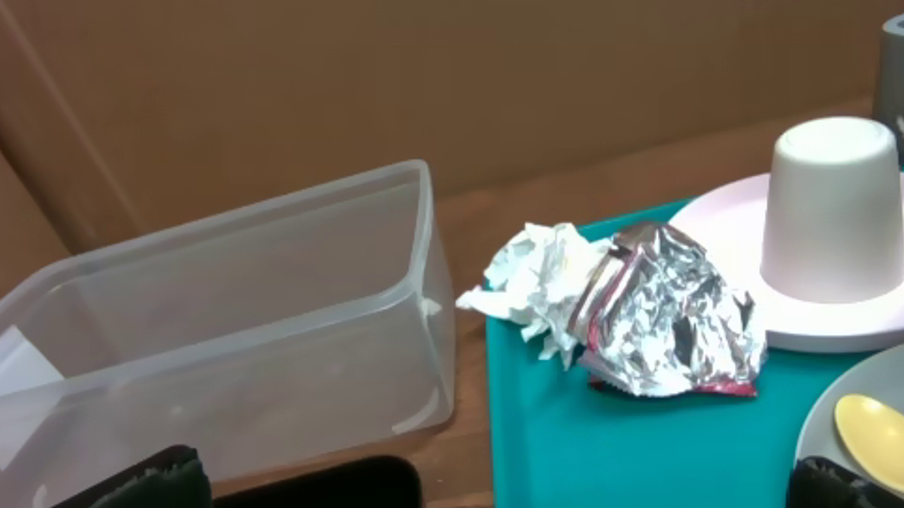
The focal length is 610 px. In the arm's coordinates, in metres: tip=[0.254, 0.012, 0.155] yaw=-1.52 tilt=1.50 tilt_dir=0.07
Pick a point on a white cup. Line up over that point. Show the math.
White cup: pixel (835, 207)
Where the gripper would land: below the picture
Offset right in the picture ≈ 0.153 m
Offset up in the picture ≈ 0.218 m
Picture right, in the arm's axes = (cos(yaw), sin(yaw)) = (cos(-1.52), sin(-1.52)) = (0.051, -0.999)
Picture up, in the arm's axes = (-sin(yaw), cos(yaw)) = (0.999, 0.051)
Move = offset right × picture right + offset up × picture up = 0.153 × (0.051, -0.999) + 0.218 × (0.999, 0.051) = (0.226, -0.142) m
Goal = tip + move = (0.254, 0.012) + (0.226, -0.142) = (0.480, -0.130) m
Length of the move = √(0.226² + (-0.142)²) = 0.267 m
Lined up before moving (within 0.02 m)? 0.267 ≥ 0.02, so no
